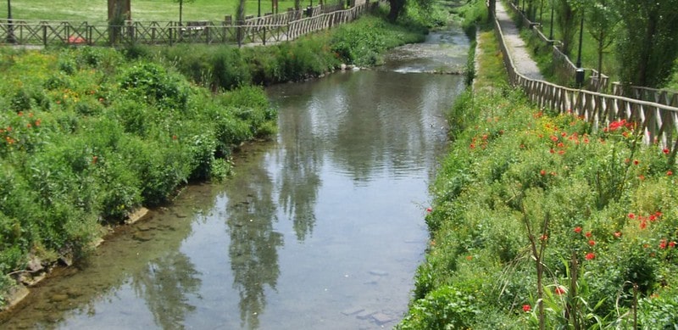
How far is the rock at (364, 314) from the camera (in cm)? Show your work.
Endpoints: (356, 314), (375, 314)
True size ~ 32.5 cm
Size in the image = 375 - 356 = 19 px
Focal length ~ 820 px
Depth = focal length * true size / size in the image = 820 * 32.5 / 19 = 1402.6 cm
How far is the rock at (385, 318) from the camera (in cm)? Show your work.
Endpoints: (372, 314), (394, 322)
True size ~ 37.7 cm
Size in the image = sqrt((394 - 372)**2 + (322 - 314)**2) = 23 px
Depth = focal length * true size / size in the image = 820 * 37.7 / 23 = 1344.1 cm
